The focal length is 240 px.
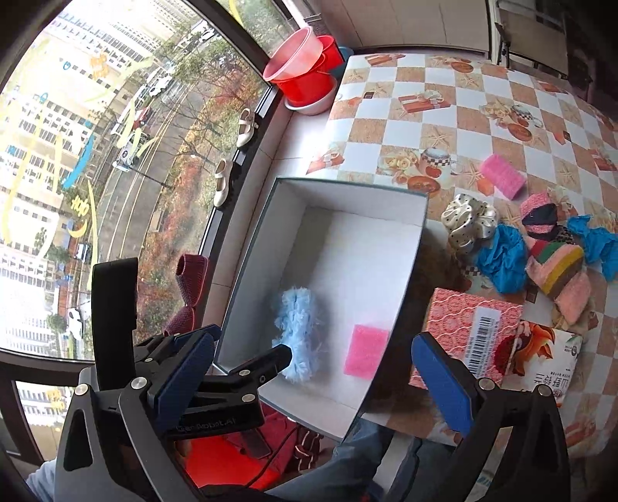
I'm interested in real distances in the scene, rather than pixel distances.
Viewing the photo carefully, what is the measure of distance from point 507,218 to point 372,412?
0.34 metres

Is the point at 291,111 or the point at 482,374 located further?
the point at 291,111

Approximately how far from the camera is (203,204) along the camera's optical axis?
1200 mm

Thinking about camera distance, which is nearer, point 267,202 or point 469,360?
point 469,360

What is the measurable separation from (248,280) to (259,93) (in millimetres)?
1378

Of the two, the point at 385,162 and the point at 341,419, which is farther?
the point at 385,162

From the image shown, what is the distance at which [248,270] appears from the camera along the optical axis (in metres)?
0.31

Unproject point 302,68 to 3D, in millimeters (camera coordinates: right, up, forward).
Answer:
(-44, 926, 849)

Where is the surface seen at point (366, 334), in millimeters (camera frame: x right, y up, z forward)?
(71, -91, 291)

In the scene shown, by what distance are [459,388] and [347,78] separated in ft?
1.98

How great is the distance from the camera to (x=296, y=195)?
35.7 centimetres

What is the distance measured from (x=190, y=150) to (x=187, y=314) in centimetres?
84.2

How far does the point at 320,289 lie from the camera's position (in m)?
0.35

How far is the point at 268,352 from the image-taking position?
0.509ft

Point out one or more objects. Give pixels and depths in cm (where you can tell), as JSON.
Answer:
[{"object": "dotted silver scrunchie", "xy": [469, 222], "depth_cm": 23.2}, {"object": "printed bag", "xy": [545, 355]}, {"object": "fluffy light-blue duster", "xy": [299, 328], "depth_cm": 31.0}, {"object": "pink sponge", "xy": [365, 349], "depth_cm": 28.6}, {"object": "red patterned carton", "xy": [471, 336], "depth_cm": 13.8}, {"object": "white box", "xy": [418, 247]}]

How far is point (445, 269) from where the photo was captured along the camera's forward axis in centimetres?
28.6

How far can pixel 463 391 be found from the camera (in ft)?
0.20

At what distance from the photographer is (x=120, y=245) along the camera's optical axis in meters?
0.92
